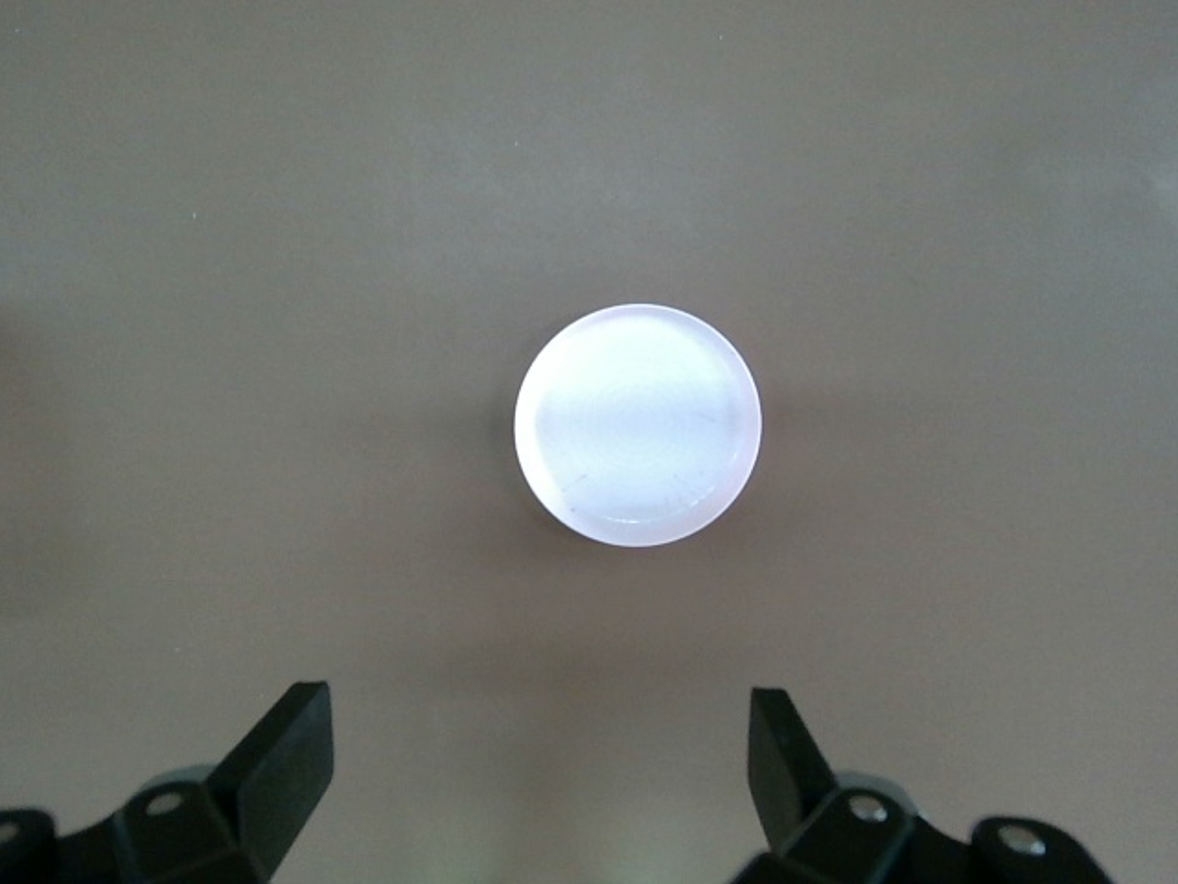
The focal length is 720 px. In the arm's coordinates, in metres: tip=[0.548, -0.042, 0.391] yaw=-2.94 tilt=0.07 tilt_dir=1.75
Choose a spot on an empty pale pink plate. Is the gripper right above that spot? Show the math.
Empty pale pink plate: pixel (637, 424)
Where the gripper would land: (574, 429)
Error right in the picture ≈ 0.049 m
Error up in the picture ≈ 0.003 m
Picture right, in the arm's axes = (cos(yaw), sin(yaw)) = (cos(-2.94), sin(-2.94)) = (-0.980, -0.200)
Picture up, in the arm's axes = (-sin(yaw), cos(yaw)) = (0.200, -0.980)
Move = error right × picture right + error up × picture up = 0.049 × (-0.980, -0.200) + 0.003 × (0.200, -0.980) = (-0.047, -0.013) m
New position = tip + move = (0.548, -0.042) + (-0.047, -0.013) = (0.501, -0.055) m
Length of the move = √((-0.047)² + (-0.013)²) = 0.049 m
Lined up (within 0.02 m)? 0.049 ≥ 0.02, so no
